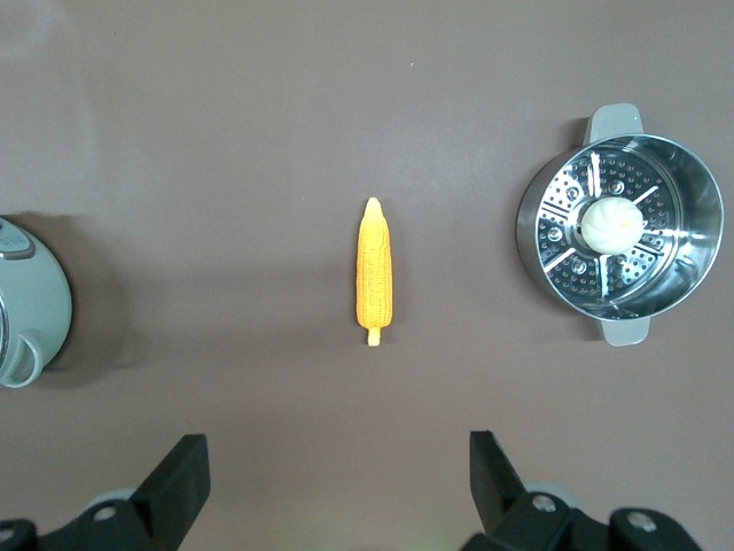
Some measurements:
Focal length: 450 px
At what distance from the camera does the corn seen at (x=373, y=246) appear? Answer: approx. 59.9 cm
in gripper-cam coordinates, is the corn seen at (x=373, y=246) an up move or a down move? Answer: up
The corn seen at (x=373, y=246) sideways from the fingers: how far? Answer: right: 2.0 cm
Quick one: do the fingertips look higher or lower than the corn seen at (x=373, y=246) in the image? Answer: lower
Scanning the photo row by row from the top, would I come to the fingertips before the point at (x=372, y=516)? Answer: yes
